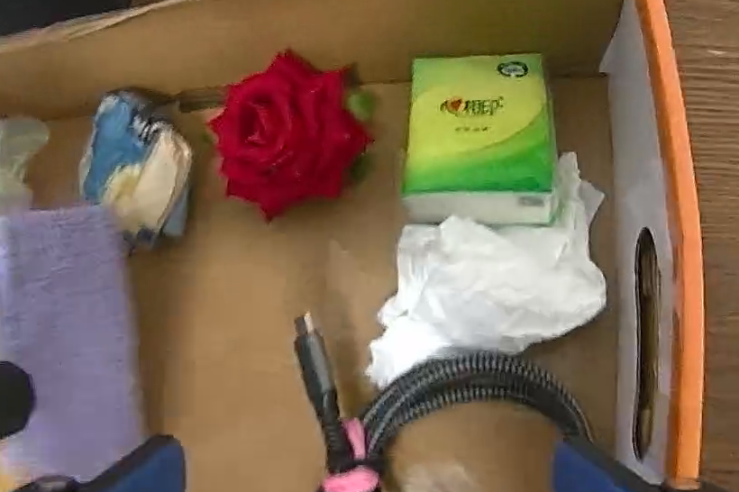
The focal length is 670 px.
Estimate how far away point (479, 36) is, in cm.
22.6
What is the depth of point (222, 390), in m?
0.250
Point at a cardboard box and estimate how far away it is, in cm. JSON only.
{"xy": [221, 295], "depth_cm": 26.0}
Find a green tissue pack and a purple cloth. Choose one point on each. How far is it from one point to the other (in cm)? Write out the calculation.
Green tissue pack: at (481, 161), depth ≈ 21.2 cm
Purple cloth: at (55, 267), depth ≈ 21.4 cm
Offset across the image ≈ 14.9 cm
Depth offset = 21.4 - 21.2 = 0.2 cm
Total distance = sqrt(offset across the image^2 + depth offset^2) = sqrt(14.9^2 + 0.2^2) = 14.9 cm
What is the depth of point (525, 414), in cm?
21.9
